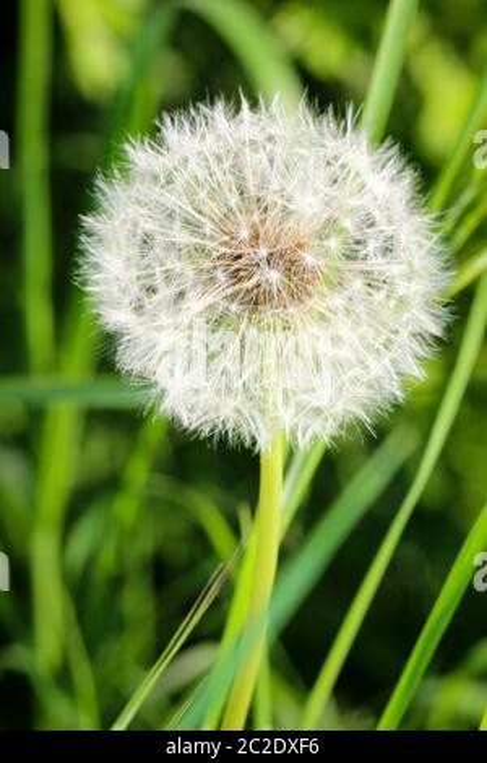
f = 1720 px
Q: the dandelion seed at pixel (265, 273), width
(A) 5 cm
(B) 7 cm
A: A
Q: Please determine how far apart the green stem at pixel (258, 580) and the sunlit grass blade at pixel (304, 569) are. [centimeters] Roughly is fine.
A: 3 cm.
Q: Need depth of the dandelion seed at pixel (265, 273) from the camera.
(A) 87 cm
(B) 21 cm
(C) 43 cm
A: B
